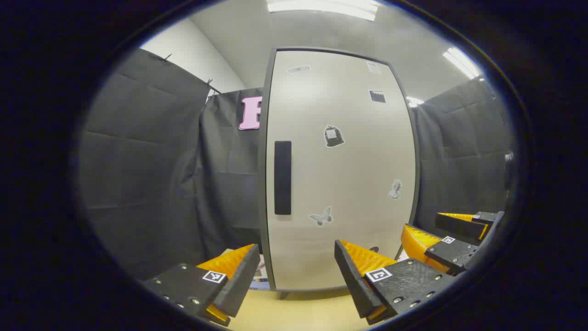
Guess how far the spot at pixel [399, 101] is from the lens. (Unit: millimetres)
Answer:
About 264 millimetres.
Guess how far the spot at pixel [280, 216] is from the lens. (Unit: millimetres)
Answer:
About 270 millimetres.
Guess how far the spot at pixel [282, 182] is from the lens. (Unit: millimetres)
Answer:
About 263 millimetres.
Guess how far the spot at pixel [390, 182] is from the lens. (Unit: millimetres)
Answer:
About 260 millimetres.
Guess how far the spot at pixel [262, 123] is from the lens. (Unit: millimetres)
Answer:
About 273 millimetres.
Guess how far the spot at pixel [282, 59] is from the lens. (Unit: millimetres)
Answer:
About 281 millimetres.
